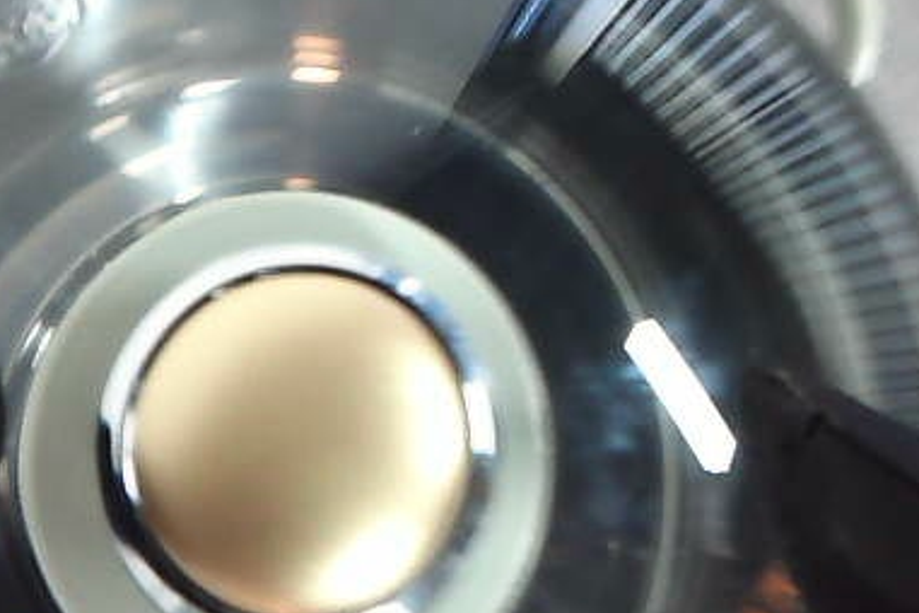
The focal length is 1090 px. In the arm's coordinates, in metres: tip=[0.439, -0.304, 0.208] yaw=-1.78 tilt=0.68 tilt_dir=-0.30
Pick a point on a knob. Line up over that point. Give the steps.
Knob: at (285, 452)
Going straight down, the gripper lands at: (374, 396)
Gap right in the image ≈ -0.011 m
Gap up in the image ≈ -0.007 m
Image right, in the arm's axes = (cos(yaw), sin(yaw)) = (cos(-1.78), sin(-1.78)) = (-0.208, -0.978)
Image up, in the arm's axes = (-sin(yaw), cos(yaw)) = (0.978, -0.208)
Move = gap right × image right + gap up × image up = -0.011 × (-0.208, -0.978) + (-0.007) × (0.978, -0.208) = (-0.005, 0.012) m
New position = tip + move = (0.439, -0.304) + (-0.005, 0.012) = (0.434, -0.292) m
Length of the move = √((-0.005)² + 0.012²) = 0.013 m
Lined up before the move (within 0.02 m)? 0.013 < 0.02, so yes
